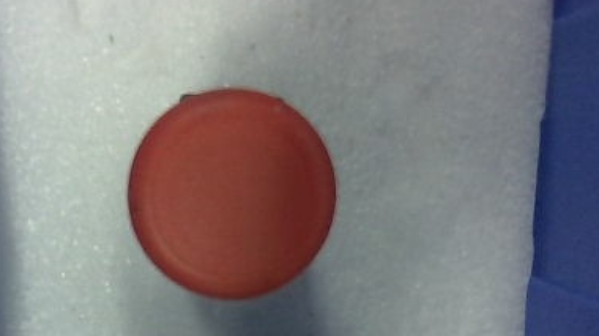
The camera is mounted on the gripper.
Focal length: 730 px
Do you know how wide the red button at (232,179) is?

0.039 m.

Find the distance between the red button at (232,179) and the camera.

0.137 m.

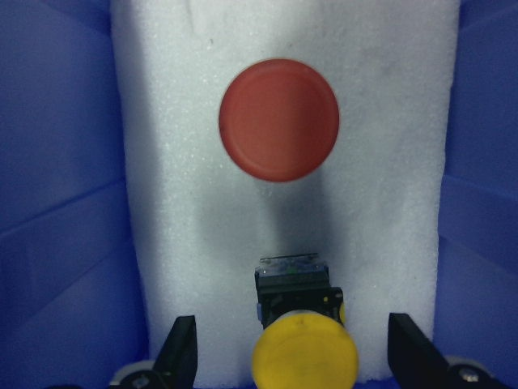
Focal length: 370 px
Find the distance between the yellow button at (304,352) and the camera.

0.130 m.

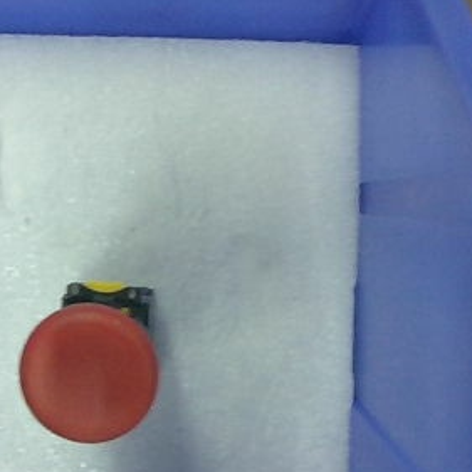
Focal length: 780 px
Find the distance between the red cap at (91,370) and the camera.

0.207 m.

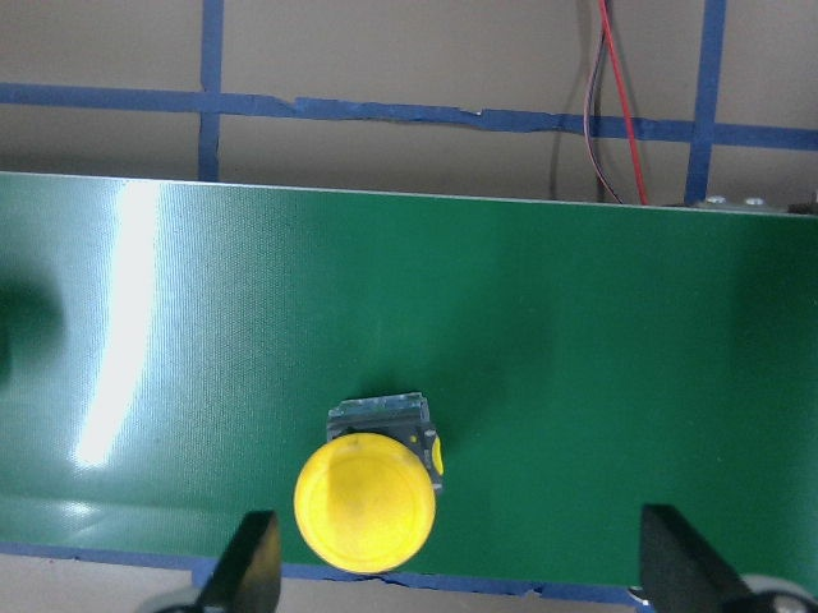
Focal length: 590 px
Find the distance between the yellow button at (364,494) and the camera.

0.166 m.

